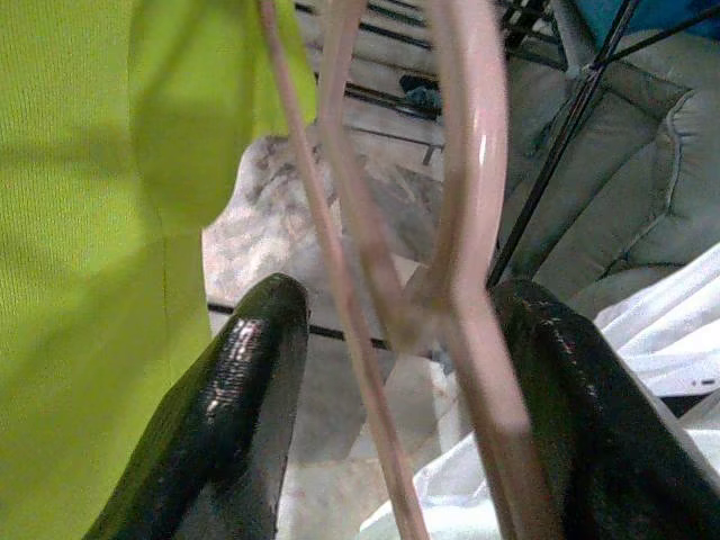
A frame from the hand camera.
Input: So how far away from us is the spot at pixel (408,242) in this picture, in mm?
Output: 998 mm
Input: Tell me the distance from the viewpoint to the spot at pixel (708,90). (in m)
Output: 0.56 m
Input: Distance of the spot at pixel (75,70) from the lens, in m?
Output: 0.13 m
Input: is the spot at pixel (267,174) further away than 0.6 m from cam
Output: yes
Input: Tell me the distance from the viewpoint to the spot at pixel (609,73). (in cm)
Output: 68 cm
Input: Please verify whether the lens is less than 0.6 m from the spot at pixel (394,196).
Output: no
